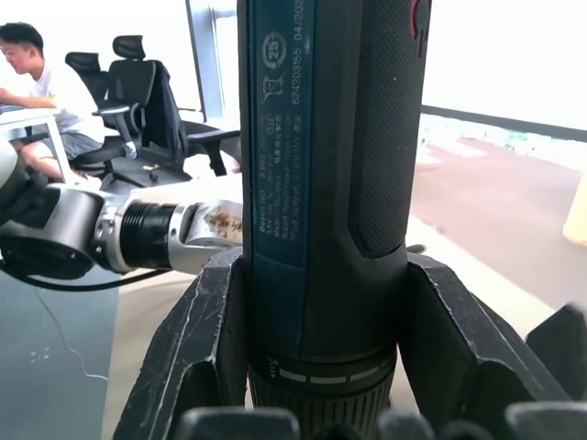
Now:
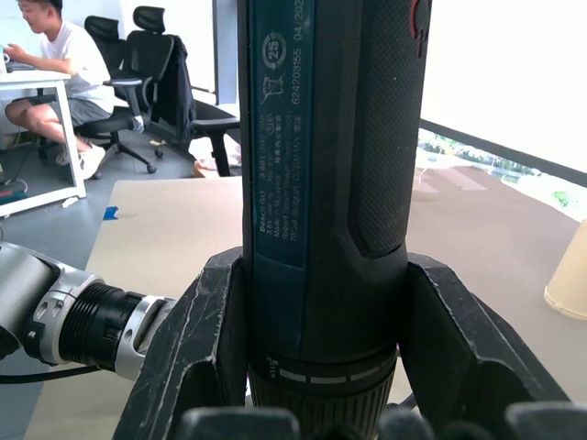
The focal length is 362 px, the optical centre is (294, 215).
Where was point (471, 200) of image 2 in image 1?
[474, 165]
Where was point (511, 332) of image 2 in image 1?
on the gripper
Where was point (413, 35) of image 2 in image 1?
on the gripper
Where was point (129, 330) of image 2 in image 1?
hidden
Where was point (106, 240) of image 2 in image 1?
hidden
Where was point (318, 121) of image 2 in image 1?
on the gripper
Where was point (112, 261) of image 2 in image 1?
hidden
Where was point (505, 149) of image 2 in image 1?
[497, 118]
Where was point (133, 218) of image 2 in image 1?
hidden
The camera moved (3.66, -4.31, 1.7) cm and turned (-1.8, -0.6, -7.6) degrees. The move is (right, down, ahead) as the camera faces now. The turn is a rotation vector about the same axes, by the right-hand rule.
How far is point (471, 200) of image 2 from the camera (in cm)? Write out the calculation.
Same point in image 1: (474, 165)
Lens distortion: small
With the camera's turn undone = (474, 165) rotated by (1.8, 0.6, 7.6) degrees = (485, 178)
Disparity in y = 178 - 200 = -22 px
Pixels from centre = 178 - 215 = -37 px
Depth = (focal length * move down - pixels from centre * move ahead) / disparity = (362 * (-4.31) - (-37) * 1.7) / (-22) = (-1560.22 - (-62.9)) / (-22) = -1497.32 / (-22) = 68.1 cm
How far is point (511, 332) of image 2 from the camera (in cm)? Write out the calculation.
Same point in image 1: it moves with the camera, so can't triangulate
Depth by eye ~ 6.1 cm
